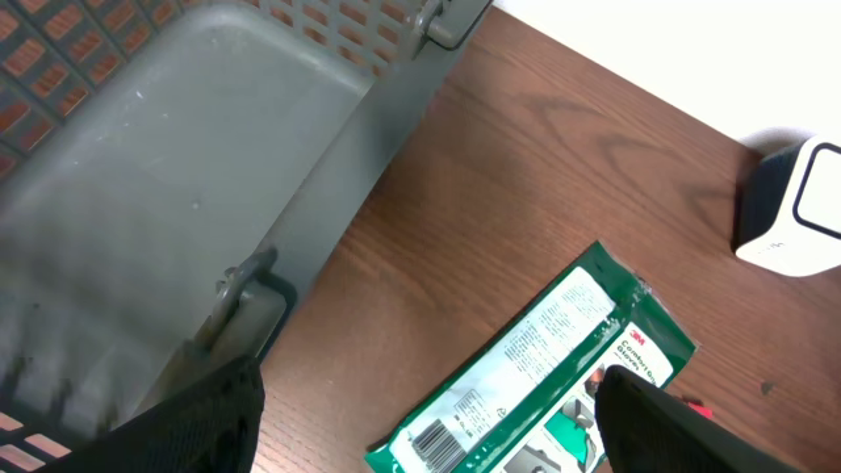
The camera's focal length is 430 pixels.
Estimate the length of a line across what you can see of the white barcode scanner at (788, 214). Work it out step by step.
Actual size ≈ 13.6 cm
Endpoints: (788, 147), (788, 275)
Apparent size = 275 − 147 = 128 px
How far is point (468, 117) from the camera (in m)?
0.45
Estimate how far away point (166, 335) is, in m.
0.33
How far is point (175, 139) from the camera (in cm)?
37.1
